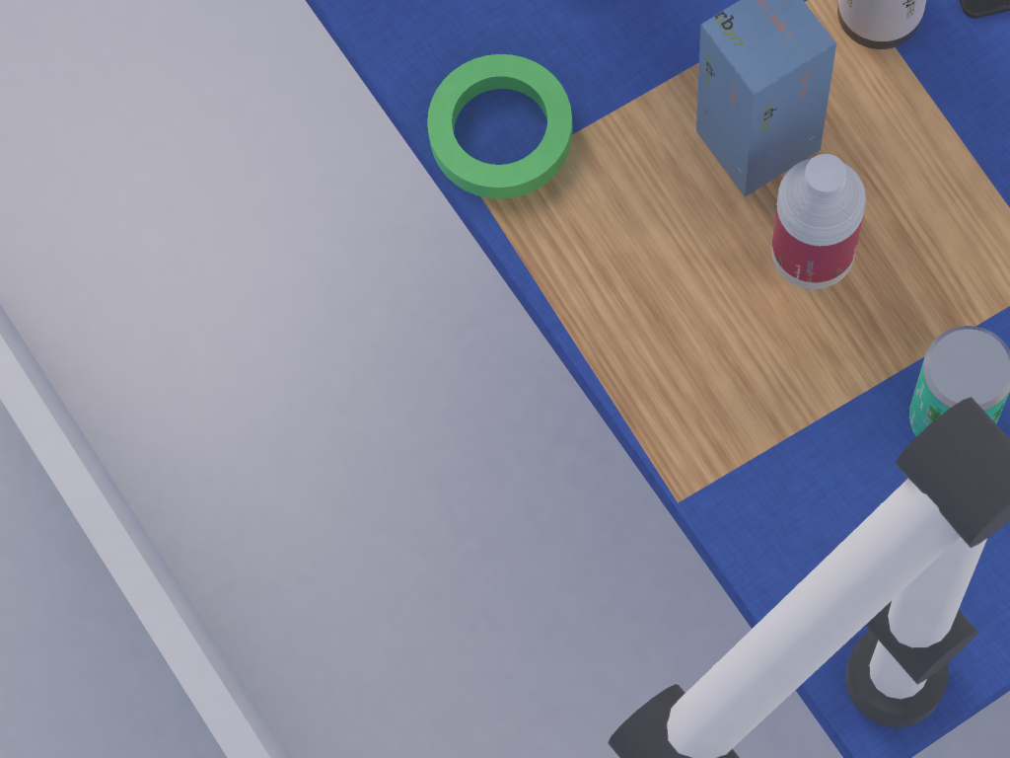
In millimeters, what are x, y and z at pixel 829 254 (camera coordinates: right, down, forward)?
(244, -94, 2060)

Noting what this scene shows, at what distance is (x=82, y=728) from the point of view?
9.567 feet

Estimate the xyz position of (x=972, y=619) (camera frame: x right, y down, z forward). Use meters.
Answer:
(0.349, 0.179, 2.044)

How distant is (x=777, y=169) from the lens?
2146 millimetres

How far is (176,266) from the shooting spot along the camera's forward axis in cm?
307.5

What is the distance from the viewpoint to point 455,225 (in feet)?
10.086

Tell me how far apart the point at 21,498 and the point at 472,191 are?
101.4 centimetres

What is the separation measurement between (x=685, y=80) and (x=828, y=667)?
48.9 centimetres

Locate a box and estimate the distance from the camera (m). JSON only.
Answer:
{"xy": [763, 88], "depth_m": 1.972}

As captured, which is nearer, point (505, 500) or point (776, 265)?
point (776, 265)

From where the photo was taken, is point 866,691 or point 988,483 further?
point 866,691

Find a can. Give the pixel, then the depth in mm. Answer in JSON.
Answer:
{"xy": [962, 375], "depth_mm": 1976}

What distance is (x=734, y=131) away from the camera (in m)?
2.075

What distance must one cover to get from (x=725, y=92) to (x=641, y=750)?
0.604m

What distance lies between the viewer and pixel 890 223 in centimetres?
214.5

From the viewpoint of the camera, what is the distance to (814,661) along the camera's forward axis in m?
1.558

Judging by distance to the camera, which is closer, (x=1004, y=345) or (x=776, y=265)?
(x=1004, y=345)

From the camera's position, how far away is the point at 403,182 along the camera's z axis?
10.150ft

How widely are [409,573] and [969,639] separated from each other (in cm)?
117.8
